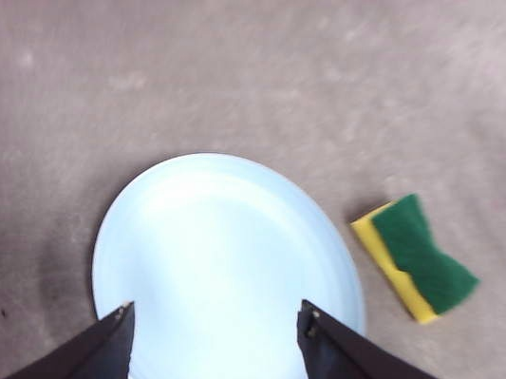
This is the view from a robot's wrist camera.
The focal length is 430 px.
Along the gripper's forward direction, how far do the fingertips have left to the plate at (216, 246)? 19.8 cm ahead.
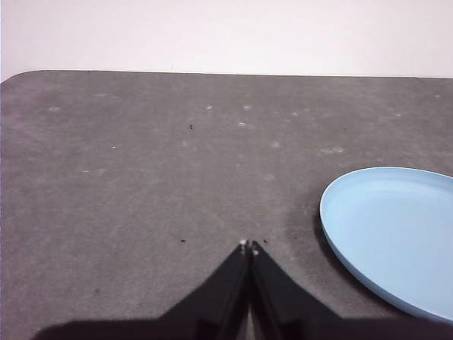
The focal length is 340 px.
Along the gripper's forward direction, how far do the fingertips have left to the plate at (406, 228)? 19.3 cm ahead.
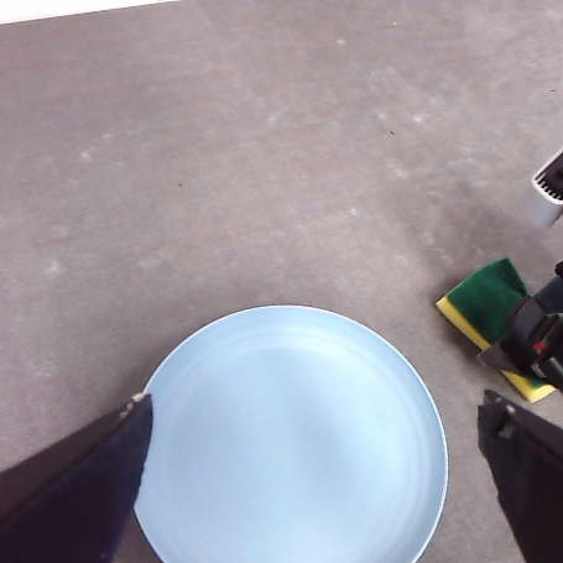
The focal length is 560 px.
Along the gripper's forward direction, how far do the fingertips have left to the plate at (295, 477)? 19.8 cm ahead.
